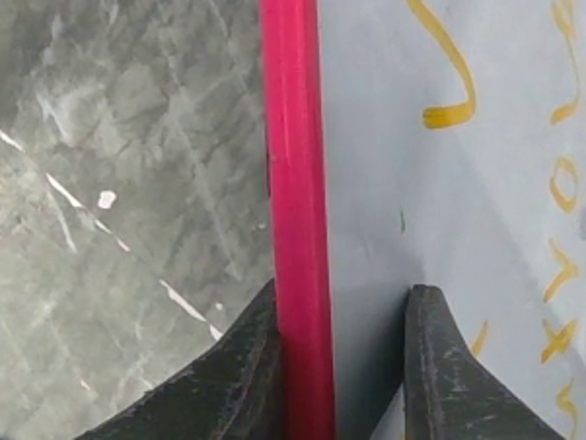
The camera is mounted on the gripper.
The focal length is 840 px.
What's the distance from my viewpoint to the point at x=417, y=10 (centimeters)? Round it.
Its depth is about 14 centimeters.
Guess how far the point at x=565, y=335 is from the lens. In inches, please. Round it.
10 inches or so.
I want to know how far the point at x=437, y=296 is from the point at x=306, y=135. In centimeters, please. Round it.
My estimate is 4 centimeters.
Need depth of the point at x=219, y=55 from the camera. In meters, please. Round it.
The depth is 0.33 meters.
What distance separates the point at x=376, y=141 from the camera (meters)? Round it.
It's roughly 0.13 meters from the lens.
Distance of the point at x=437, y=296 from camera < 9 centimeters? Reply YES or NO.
NO
